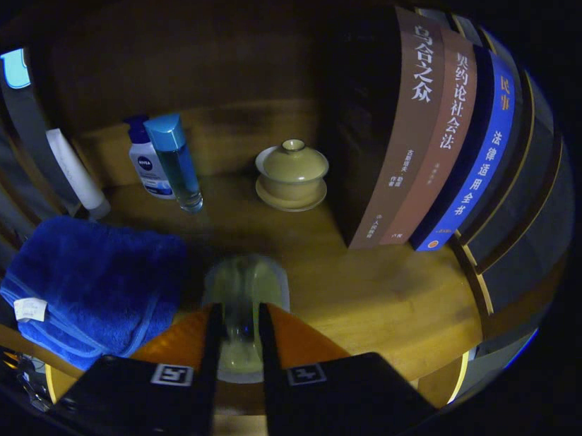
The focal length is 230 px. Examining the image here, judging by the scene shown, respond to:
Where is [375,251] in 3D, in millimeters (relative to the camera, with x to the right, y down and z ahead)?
(94, 41, 239)

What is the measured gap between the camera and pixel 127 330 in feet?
0.382

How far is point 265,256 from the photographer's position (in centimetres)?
22.8

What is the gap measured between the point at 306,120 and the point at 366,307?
0.256 meters

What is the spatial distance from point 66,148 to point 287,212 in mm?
286

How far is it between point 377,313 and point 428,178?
5.57 inches

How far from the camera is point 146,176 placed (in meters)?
0.249

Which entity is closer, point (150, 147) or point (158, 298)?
point (158, 298)

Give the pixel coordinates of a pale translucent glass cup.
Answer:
[244,291]

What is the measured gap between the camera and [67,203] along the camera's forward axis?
20.6 cm

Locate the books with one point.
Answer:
(441, 142)

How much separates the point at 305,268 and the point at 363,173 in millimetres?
116

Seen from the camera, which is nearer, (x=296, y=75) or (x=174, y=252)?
(x=174, y=252)

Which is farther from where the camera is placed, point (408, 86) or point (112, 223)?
point (112, 223)

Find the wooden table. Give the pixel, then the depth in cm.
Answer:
[385,291], 20.5 cm

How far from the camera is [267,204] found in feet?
0.916

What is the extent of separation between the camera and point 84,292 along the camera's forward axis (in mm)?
116

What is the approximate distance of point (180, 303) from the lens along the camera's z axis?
0.601 ft

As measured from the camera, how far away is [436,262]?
228 millimetres

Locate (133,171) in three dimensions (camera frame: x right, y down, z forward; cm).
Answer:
(-23.5, -8.4, 28.4)
